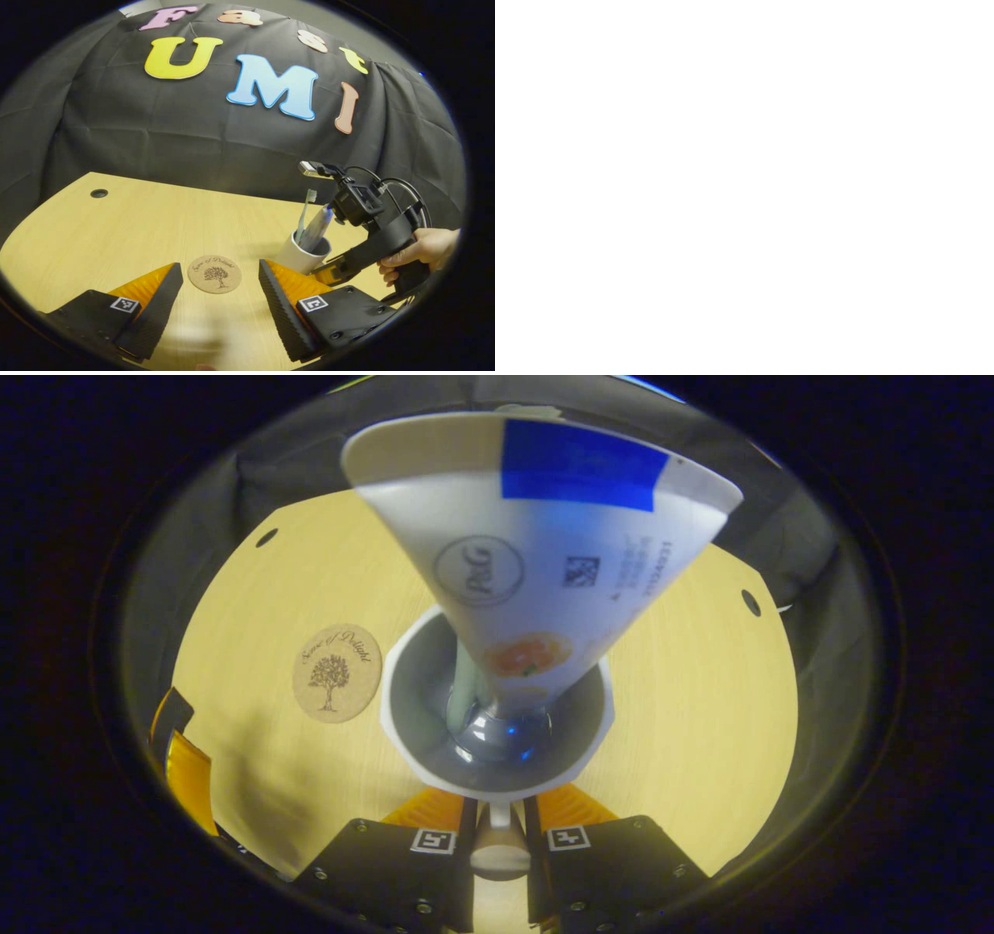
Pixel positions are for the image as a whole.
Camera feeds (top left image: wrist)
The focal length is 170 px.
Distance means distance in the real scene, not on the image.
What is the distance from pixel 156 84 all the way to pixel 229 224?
2.280 feet

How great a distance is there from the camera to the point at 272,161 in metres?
0.740

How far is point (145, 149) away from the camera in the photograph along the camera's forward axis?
0.590 metres

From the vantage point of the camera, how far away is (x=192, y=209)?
0.415m

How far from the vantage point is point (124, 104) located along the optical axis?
0.486 meters

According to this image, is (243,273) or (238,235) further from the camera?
(238,235)

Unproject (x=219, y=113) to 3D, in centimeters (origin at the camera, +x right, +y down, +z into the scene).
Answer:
(-10.6, -33.9, 61.5)

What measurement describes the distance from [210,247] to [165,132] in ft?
1.832

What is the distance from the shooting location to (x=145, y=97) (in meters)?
0.505

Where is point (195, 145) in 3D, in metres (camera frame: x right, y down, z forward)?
(-0.211, -0.191, 0.642)

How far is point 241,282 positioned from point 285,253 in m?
0.095

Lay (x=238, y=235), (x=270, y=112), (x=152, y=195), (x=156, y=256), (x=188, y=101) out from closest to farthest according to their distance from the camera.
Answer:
(x=156, y=256)
(x=238, y=235)
(x=152, y=195)
(x=188, y=101)
(x=270, y=112)

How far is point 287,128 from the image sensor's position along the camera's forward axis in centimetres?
69.5

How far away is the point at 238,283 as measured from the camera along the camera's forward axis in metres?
0.224

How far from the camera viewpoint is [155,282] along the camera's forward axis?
0.088 meters

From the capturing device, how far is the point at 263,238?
0.375m

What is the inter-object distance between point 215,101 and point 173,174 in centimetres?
40.0

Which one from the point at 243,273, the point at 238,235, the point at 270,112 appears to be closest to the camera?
the point at 243,273

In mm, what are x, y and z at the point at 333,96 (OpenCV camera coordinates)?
(476, -523, 654)

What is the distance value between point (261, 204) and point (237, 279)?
37.1 centimetres

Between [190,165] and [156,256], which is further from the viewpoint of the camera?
[190,165]

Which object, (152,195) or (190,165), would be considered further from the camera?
(190,165)

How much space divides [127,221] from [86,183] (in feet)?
0.872
